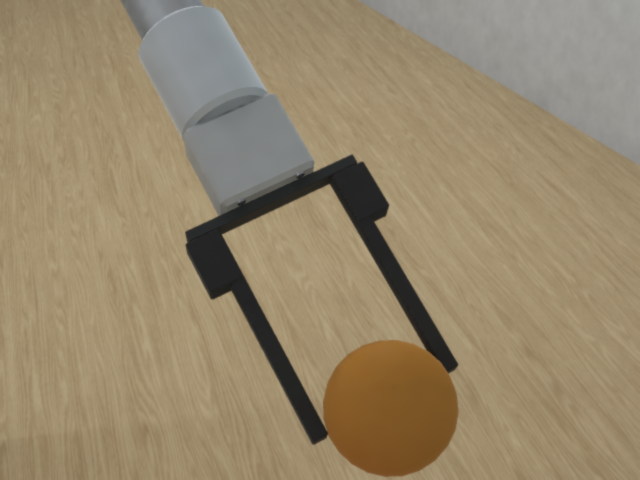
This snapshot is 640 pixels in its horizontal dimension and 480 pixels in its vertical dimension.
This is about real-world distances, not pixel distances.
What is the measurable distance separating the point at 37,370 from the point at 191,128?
1.76m

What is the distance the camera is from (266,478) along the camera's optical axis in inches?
75.01

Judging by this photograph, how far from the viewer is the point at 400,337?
2316 millimetres

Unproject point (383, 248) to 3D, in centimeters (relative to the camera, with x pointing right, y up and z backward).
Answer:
(3.3, -0.4, -51.1)

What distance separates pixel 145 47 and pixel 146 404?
162.3 cm

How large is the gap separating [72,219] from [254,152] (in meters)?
2.29

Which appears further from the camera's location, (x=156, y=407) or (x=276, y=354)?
(x=156, y=407)

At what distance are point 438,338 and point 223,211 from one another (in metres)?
0.13

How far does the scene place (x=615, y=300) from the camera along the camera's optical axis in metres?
2.49

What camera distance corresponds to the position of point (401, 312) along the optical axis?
7.887 feet

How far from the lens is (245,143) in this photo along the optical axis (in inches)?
20.37

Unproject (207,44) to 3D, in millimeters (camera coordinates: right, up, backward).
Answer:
(-59, 103, -526)

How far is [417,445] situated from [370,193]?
0.448 feet

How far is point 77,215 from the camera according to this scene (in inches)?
107.83

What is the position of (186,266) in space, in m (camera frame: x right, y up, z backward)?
(-0.340, -0.068, -2.539)

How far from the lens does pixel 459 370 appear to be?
2.22 meters

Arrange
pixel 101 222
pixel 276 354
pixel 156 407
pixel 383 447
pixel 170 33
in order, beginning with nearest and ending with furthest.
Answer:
pixel 383 447
pixel 276 354
pixel 170 33
pixel 156 407
pixel 101 222

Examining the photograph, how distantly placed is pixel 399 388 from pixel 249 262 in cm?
212.5

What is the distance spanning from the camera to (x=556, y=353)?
2.29 meters

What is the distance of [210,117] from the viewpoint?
52.3 cm

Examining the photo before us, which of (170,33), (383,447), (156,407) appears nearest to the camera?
(383,447)

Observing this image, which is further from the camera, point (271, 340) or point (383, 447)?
point (271, 340)

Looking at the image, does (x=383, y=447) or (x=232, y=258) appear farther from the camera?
(x=232, y=258)
